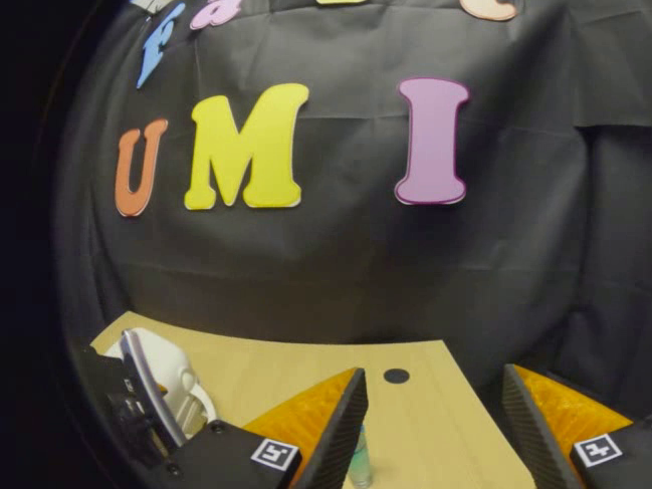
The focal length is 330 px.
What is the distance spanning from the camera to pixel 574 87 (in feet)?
2.20

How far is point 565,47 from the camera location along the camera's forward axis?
0.65 meters

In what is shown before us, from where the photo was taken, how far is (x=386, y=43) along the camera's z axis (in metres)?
0.71

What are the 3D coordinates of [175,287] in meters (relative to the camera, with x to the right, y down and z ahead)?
(-0.426, 0.121, 0.837)

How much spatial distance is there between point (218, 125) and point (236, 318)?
57.0cm

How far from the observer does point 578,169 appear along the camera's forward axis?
697mm

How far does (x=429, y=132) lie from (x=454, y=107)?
101 mm

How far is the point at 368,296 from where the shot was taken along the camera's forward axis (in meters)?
0.81

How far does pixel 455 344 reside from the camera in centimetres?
80.1

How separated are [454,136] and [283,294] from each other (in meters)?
0.61

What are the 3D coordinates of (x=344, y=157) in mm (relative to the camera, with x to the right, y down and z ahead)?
(35, -235, 763)

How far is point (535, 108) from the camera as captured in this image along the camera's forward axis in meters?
0.70

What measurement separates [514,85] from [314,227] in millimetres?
675

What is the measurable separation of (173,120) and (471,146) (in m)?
0.79

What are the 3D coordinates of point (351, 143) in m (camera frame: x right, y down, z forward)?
(0.049, -0.274, 0.757)

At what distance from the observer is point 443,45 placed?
2.269ft

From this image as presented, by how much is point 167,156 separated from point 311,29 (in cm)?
52.8

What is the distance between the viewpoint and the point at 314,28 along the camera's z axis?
28.69 inches
